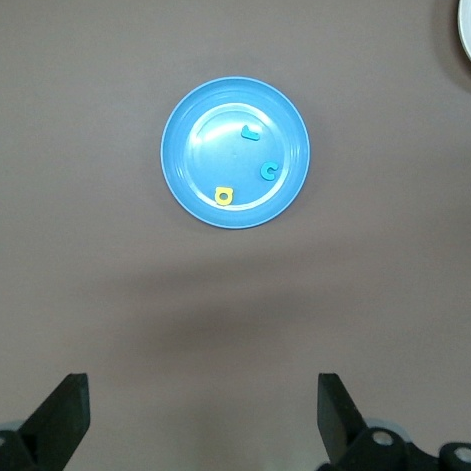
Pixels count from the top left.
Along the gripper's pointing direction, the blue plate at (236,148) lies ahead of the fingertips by 38.1 cm.
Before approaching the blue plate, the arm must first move 2.0 cm to the right and 14.8 cm up.
